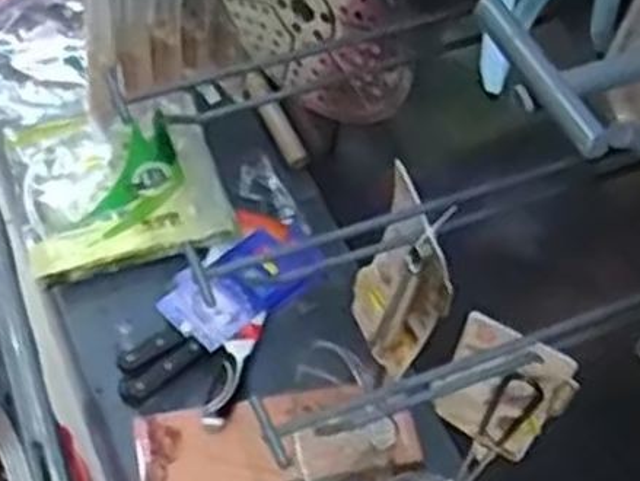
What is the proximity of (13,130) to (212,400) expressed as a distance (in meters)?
0.539

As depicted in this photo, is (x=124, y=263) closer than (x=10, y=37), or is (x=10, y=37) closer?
(x=124, y=263)

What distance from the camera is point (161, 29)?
1.187m

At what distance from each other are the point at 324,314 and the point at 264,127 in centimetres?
30.6

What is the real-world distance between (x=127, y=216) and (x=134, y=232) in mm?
29

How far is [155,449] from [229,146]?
0.474 meters

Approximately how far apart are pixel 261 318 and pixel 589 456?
46.8cm

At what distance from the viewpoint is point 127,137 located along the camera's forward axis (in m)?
1.512

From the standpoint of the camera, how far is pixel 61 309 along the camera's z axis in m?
1.445

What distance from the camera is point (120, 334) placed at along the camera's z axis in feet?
4.627

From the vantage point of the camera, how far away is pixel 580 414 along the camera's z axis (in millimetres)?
1216

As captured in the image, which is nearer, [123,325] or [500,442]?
[500,442]

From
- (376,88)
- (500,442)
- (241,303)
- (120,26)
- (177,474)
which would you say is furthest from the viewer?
(241,303)

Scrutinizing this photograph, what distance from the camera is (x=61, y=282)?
4.709 feet

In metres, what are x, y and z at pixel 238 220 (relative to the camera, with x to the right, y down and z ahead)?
(-0.124, -0.030, 1.583)

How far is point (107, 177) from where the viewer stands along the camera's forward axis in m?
1.474

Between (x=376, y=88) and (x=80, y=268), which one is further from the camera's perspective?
(x=80, y=268)

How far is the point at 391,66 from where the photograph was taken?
88.3 cm

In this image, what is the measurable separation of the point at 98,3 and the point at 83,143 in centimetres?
37.6

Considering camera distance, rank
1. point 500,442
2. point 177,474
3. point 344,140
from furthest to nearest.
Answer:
1. point 344,140
2. point 177,474
3. point 500,442

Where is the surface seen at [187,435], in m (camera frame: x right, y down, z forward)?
(-0.167, 0.245, 1.312)

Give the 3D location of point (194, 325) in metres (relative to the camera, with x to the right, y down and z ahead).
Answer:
(-0.167, 0.114, 1.391)

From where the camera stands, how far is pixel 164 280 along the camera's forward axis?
4.714 ft
